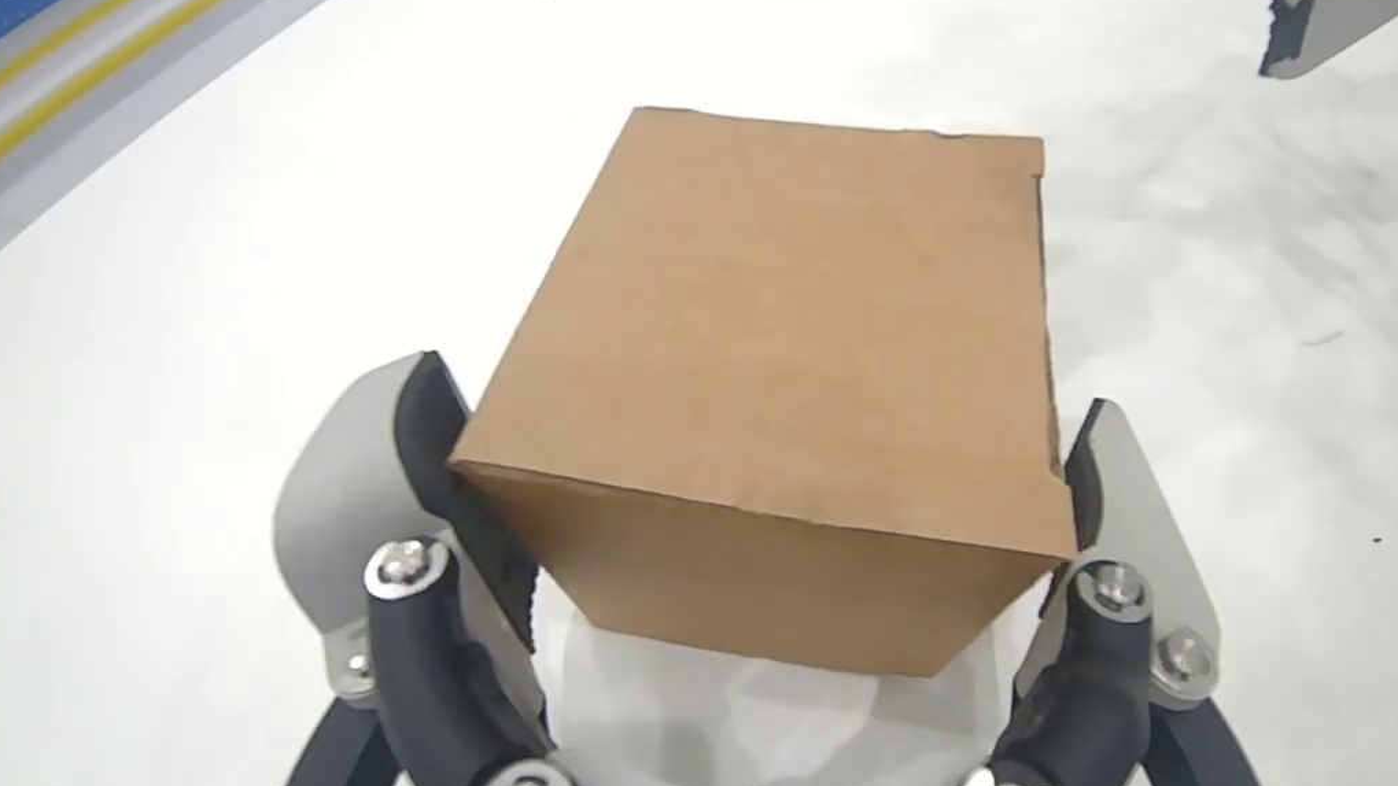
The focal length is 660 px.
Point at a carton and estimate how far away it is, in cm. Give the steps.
Position in the image: (779, 365)
Endpoints: (496, 369), (1054, 414)
Size in pixels = √((1054 - 496)² + (414 - 369)²) = 560 px
True size ≈ 7.6 cm
Depth = focal length × true size / size in pixels = 660 × 7.6 / 560 = 9.0 cm
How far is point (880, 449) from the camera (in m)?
0.08
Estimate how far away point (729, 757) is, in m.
0.14
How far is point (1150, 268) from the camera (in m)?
0.21
